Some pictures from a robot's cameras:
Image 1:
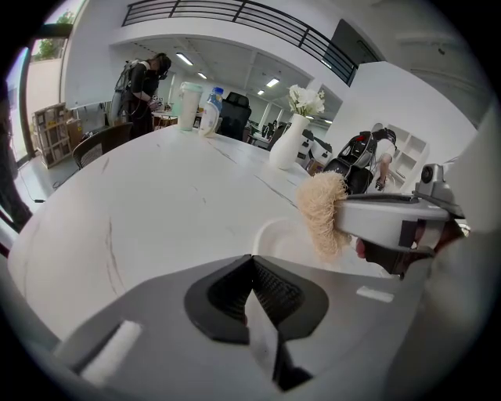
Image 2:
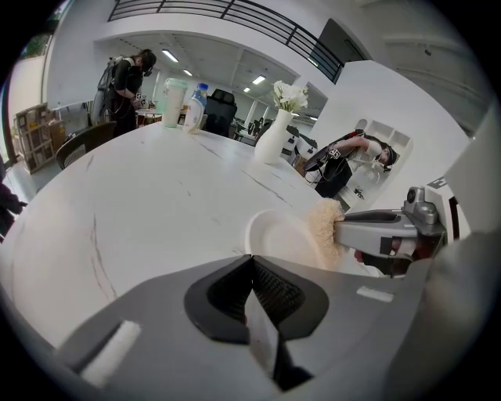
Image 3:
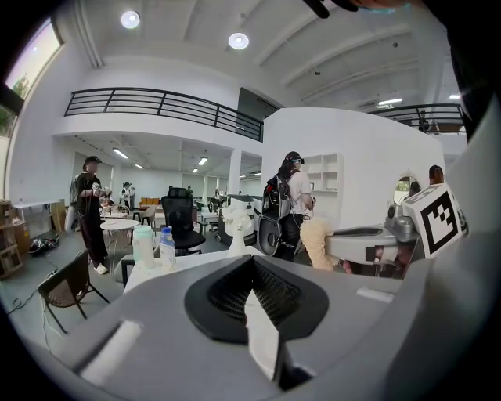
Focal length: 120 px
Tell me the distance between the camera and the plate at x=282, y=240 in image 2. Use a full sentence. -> The plate at x=282, y=240 in image 2 has a depth from the camera of 17.4 centimeters.
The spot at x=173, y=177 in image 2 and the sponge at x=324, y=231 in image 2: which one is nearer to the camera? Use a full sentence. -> Out of the spot at x=173, y=177 in image 2 and the sponge at x=324, y=231 in image 2, closest to the camera is the sponge at x=324, y=231 in image 2.
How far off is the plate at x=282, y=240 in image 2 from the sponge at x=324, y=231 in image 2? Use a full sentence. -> The distance from the sponge at x=324, y=231 in image 2 to the plate at x=282, y=240 in image 2 is 6.8 centimeters.
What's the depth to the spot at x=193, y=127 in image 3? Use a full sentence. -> Seen from the camera, the spot at x=193, y=127 in image 3 lies at a depth of 258.4 centimeters.
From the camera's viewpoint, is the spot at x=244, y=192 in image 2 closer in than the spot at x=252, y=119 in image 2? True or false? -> True.
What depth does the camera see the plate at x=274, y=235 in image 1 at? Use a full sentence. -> The plate at x=274, y=235 in image 1 has a depth from the camera of 17.0 centimeters.
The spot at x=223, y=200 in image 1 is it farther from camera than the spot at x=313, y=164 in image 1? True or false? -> False.
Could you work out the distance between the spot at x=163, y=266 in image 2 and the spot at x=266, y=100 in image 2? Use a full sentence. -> Between the spot at x=163, y=266 in image 2 and the spot at x=266, y=100 in image 2, the distance is 614.1 centimeters.
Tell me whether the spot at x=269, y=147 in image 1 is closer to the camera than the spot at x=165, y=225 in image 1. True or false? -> False.
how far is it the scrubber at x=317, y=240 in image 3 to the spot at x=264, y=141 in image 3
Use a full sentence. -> The distance of the scrubber at x=317, y=240 in image 3 from the spot at x=264, y=141 in image 3 is about 401.5 centimeters.
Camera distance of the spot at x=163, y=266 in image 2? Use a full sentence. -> The depth of the spot at x=163, y=266 in image 2 is 8.6 centimeters.
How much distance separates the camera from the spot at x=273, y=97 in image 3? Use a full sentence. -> The spot at x=273, y=97 in image 3 is at a depth of 348.4 centimeters.
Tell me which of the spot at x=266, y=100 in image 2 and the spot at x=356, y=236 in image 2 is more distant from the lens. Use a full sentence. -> As for the spot at x=266, y=100 in image 2 and the spot at x=356, y=236 in image 2, the farther away is the spot at x=266, y=100 in image 2.
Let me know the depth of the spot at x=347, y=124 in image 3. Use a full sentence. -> The camera sees the spot at x=347, y=124 in image 3 at a depth of 158.6 centimeters.
